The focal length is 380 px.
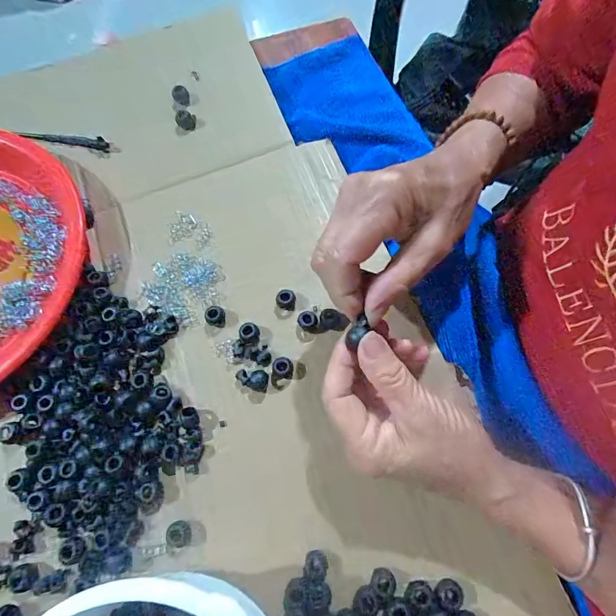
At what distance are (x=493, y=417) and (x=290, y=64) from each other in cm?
40.0

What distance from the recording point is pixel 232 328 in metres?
0.306

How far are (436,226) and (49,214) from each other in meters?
0.316

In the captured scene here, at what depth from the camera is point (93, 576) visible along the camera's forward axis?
24.4 centimetres

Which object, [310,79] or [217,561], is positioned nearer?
[217,561]

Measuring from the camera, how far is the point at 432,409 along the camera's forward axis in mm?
213

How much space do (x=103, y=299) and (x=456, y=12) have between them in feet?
5.137

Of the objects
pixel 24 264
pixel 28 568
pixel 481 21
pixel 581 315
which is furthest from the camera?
pixel 481 21

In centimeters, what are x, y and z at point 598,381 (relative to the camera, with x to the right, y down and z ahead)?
(16.7, 4.2, 22.0)

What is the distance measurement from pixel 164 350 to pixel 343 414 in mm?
159

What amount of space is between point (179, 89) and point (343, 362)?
12.39 inches

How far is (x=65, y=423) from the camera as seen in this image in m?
0.276

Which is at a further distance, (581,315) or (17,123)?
(17,123)

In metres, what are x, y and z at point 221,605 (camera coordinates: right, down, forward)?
(-0.042, 0.145, 0.187)

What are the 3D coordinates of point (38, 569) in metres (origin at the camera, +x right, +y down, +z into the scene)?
(-0.175, 0.170, 0.249)

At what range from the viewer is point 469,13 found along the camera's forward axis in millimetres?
698

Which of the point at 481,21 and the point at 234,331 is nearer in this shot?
the point at 234,331

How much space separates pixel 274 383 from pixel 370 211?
0.501 feet

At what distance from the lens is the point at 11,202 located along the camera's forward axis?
337mm

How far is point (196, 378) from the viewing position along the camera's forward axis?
30.2cm

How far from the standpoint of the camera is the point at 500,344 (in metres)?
0.293

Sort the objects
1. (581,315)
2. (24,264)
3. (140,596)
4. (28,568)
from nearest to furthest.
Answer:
(140,596), (581,315), (28,568), (24,264)

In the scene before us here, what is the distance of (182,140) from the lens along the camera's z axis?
0.370 m
